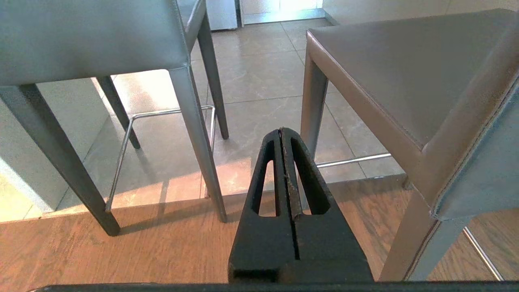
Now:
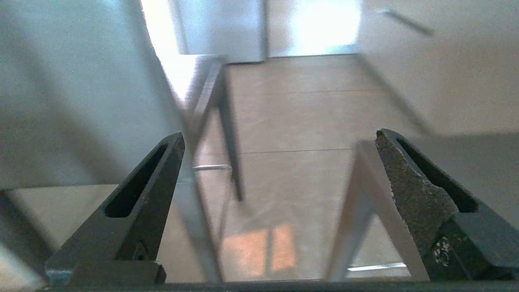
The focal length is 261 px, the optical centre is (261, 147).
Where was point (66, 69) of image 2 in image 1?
out of view
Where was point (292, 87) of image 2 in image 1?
[266, 49]
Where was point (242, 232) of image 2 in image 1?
[229, 161]
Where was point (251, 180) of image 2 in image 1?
[234, 123]
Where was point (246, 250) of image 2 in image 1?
[234, 174]
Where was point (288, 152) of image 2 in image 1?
[265, 100]
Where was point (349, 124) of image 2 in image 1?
hidden
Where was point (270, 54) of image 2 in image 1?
[244, 21]
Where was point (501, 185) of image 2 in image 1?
[391, 40]
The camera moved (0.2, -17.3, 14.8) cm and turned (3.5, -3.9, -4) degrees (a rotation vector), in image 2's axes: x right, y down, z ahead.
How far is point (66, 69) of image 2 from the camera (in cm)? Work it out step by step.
Same point in image 1: out of view, so can't triangulate
Estimated depth ≈ 23.1 cm
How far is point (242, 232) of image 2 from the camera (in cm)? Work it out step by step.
Same point in image 1: (229, 161)
Lens distortion: small
With the camera's turn undone = (229, 161) rotated by (-3.5, 3.9, 4) degrees = (245, 175)
Shift in y = 175 − 232 = -57 px
Pixels from centre = 175 − 147 = 28 px
Depth = (focal length × move down − pixels from centre × move ahead) / shift = (261 × (-17.3) − 28 × 14.8) / (-57) = (-4515.3 − 414.4) / (-57) = -4929.7 / (-57) = 86.5 cm
